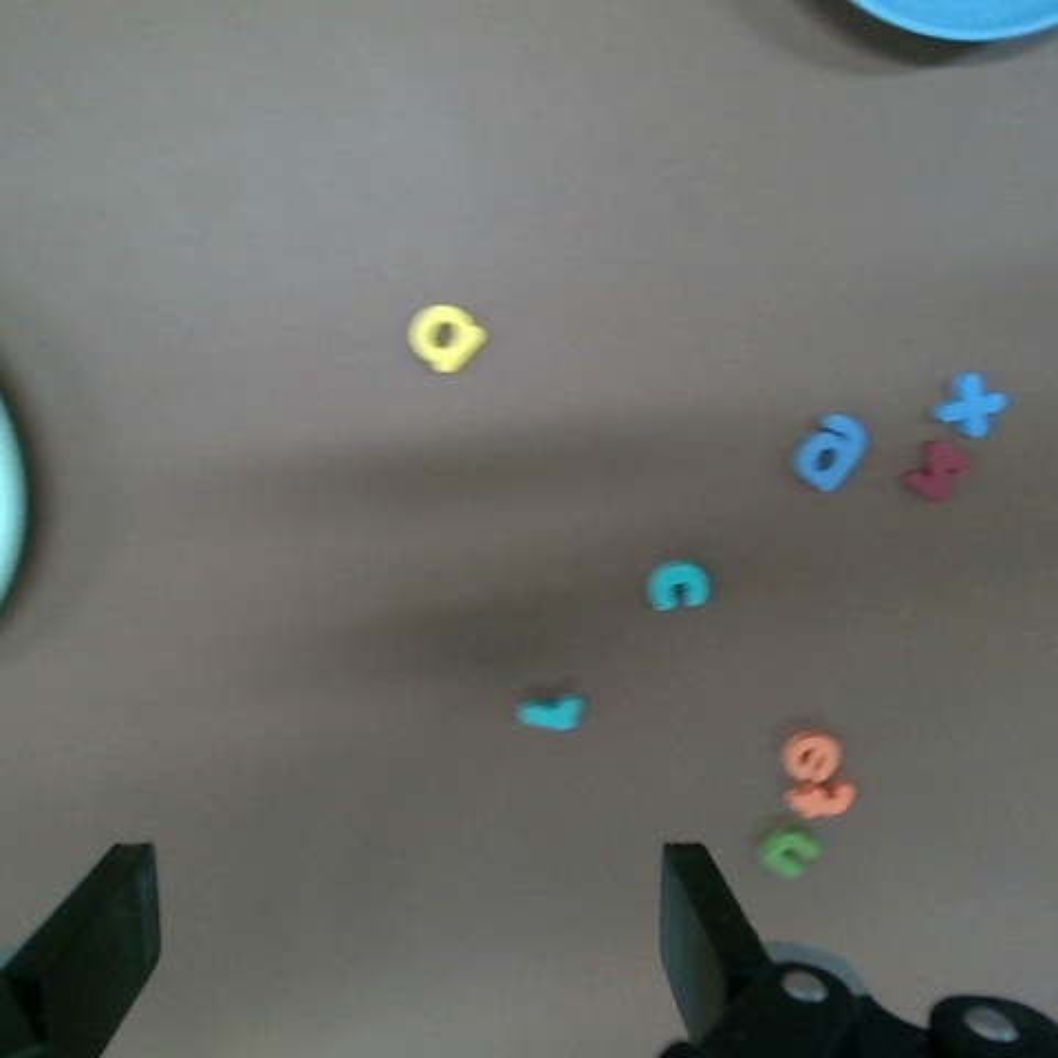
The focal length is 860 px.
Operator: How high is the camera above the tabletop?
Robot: around 14.9 in
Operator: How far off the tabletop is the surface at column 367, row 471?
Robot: around 0.0 in
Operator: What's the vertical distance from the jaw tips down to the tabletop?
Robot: around 9.3 in
